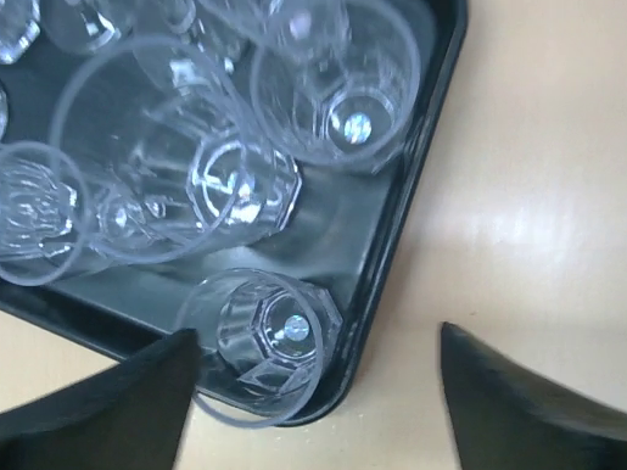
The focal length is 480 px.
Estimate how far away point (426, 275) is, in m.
0.240
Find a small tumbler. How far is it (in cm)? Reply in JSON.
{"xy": [268, 326], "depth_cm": 26.1}
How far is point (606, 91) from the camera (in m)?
0.217
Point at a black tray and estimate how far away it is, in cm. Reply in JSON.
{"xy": [339, 241], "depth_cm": 25.0}
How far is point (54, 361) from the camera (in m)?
0.297
